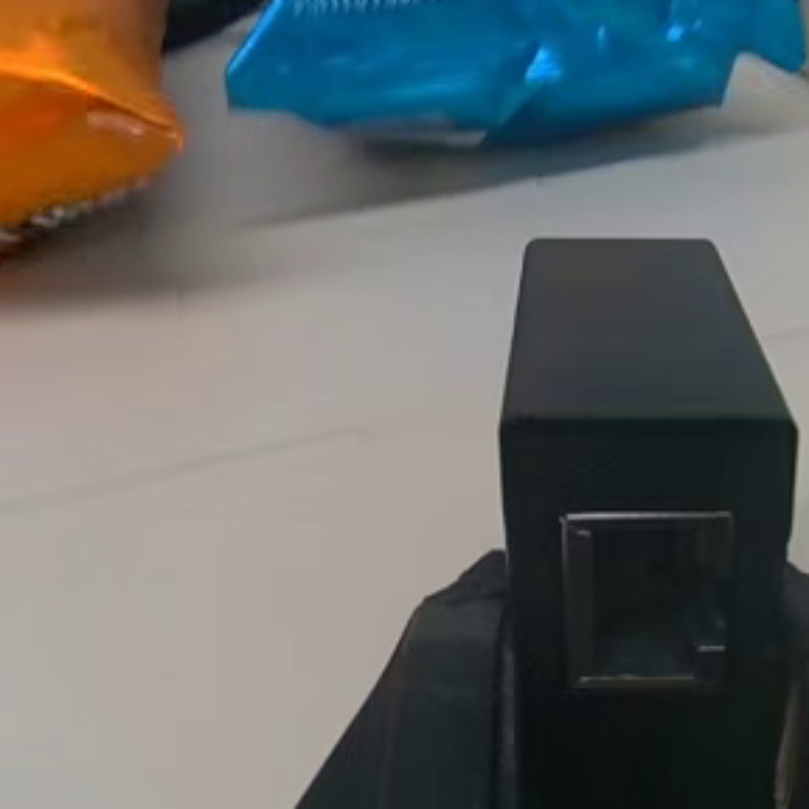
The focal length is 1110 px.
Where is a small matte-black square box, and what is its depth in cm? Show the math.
Location: (644, 512)
Edges: (509, 630), (779, 630)
Span in pixels = 779 - 509 = 270 px
Actual span: about 1.9 cm
Depth = focal length * actual span / span in pixels = 1110 * 1.9 / 270 = 7.8 cm
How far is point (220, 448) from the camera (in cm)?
19.2
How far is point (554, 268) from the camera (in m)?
0.11
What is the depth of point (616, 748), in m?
0.08
